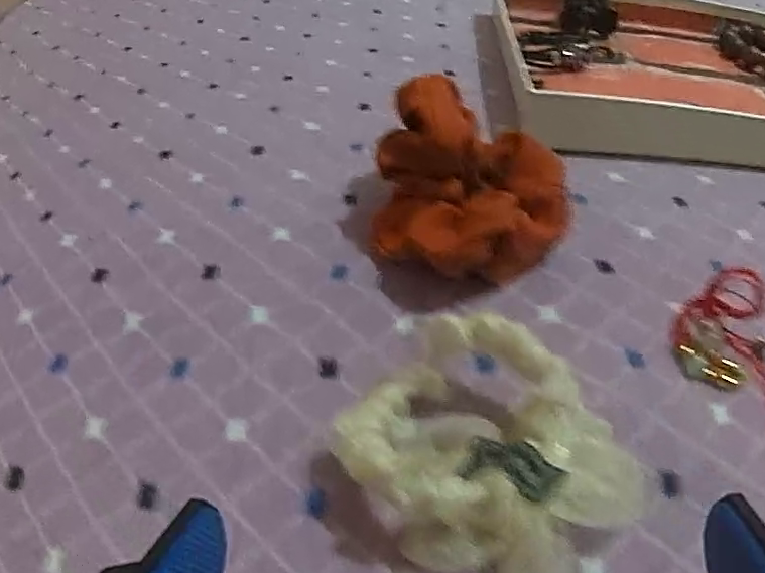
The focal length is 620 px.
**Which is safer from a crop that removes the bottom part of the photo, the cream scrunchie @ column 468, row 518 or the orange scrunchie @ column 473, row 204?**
the orange scrunchie

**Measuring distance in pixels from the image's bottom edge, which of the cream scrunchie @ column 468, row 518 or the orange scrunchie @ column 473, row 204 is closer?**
the cream scrunchie

